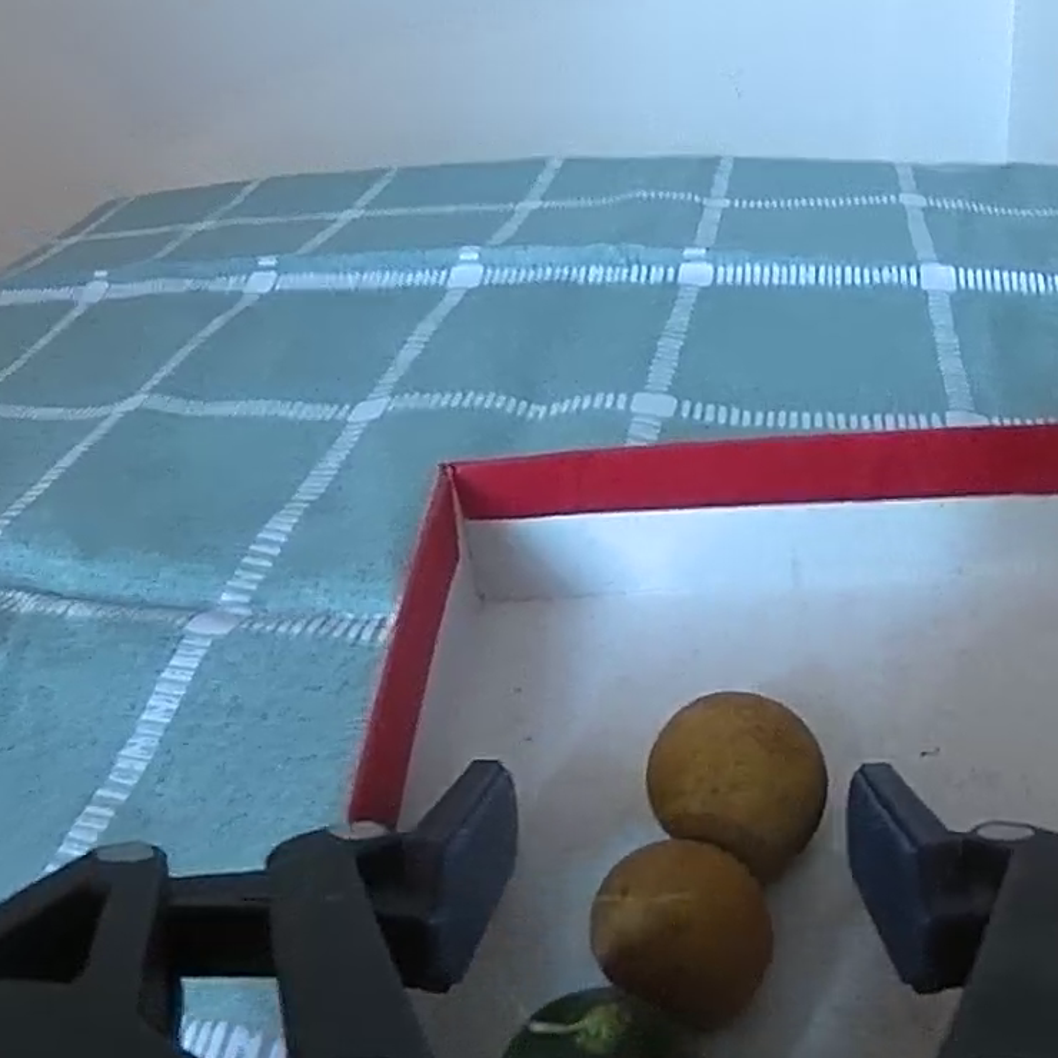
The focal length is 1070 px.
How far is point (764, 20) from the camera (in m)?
0.71
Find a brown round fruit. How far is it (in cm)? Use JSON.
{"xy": [734, 771], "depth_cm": 15.9}
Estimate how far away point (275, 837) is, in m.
0.18
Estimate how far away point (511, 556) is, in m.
0.23
